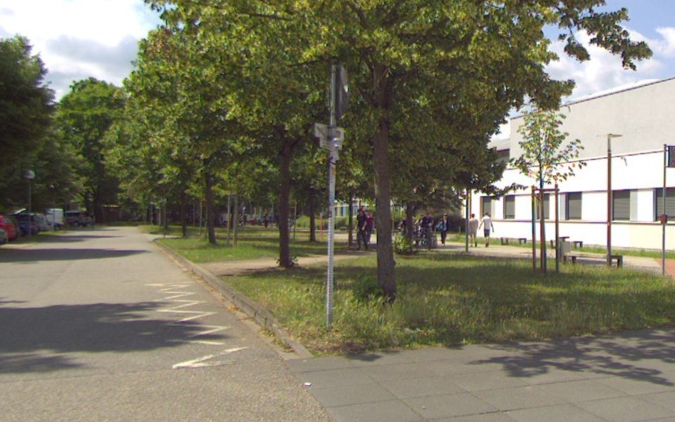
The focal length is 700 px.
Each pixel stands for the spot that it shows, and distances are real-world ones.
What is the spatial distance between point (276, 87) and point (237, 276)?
14.1 feet

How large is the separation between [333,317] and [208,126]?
8842 millimetres

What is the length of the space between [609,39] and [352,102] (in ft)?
12.5

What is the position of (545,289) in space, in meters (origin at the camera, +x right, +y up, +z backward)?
(3.52, -1.28, -11.54)

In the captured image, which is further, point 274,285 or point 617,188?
point 617,188

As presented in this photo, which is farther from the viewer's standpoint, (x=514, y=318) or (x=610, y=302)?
(x=610, y=302)

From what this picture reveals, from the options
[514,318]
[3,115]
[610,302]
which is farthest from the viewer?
[3,115]

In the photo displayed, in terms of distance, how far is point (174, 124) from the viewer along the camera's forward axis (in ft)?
53.7

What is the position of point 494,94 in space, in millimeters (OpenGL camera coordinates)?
(2375, 1690, -10369)

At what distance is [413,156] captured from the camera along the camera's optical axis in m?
13.0

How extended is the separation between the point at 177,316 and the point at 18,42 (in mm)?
26255

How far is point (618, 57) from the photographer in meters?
9.22

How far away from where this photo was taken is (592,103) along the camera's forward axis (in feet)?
127

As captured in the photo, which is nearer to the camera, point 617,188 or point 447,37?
point 447,37

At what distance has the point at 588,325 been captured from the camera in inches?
321

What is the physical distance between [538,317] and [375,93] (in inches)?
145

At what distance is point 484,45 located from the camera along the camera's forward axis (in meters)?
8.18

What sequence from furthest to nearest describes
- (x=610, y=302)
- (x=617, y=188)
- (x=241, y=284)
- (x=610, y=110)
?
1. (x=610, y=110)
2. (x=617, y=188)
3. (x=241, y=284)
4. (x=610, y=302)

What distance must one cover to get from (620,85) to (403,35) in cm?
3040

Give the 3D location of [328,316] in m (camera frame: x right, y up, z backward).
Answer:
(-0.07, -1.12, -7.84)

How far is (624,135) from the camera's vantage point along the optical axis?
35.9 metres

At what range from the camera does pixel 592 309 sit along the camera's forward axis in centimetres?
881

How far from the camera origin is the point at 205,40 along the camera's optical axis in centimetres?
1032
